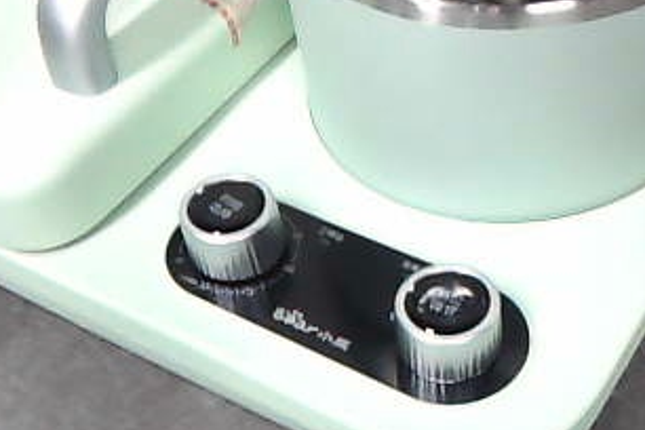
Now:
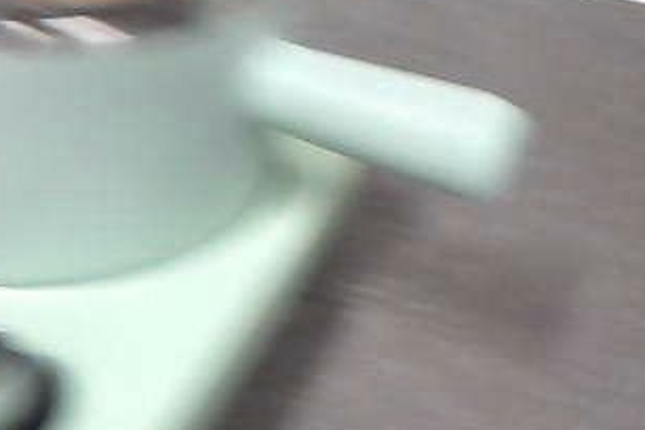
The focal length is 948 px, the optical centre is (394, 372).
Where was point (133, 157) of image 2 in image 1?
[595, 116]
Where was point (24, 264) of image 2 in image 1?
[486, 208]
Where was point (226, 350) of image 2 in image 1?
out of view
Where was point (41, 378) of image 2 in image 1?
[506, 316]
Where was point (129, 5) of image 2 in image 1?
out of view
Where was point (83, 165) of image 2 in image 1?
[551, 126]
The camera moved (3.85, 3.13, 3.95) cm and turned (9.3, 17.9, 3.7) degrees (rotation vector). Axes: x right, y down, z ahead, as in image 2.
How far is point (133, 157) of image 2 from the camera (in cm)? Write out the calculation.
Match in image 1: (595, 116)
Lens distortion: small
Without the rotation = (595, 116) rotated by (-9.3, -17.9, -3.7) degrees = (282, 277)
Shift in x = 282 - 133 = 149 px
Pixels from centre = 282 - 394 = -112 px
Depth = (focal length × move right - pixels from centre × move ahead) / shift = (948 × 3.85 - (-112) × 3.95) / 149 = (3649.8 - (-442.4)) / 149 = 4092.2 / 149 = 27.5 cm
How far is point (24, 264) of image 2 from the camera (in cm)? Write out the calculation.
Match in image 1: (486, 208)
Lens distortion: small
Without the rotation = (486, 208) rotated by (-9.3, -17.9, -3.7) degrees = (181, 367)
Shift in x = 181 - 24 = 157 px
Pixels from centre = 181 - 394 = -213 px
Depth = (focal length × move right - pixels from centre × move ahead) / shift = (948 × 3.85 - (-213) × 3.95) / 157 = (3649.8 - (-841.35)) / 157 = 4491.15 / 157 = 28.6 cm
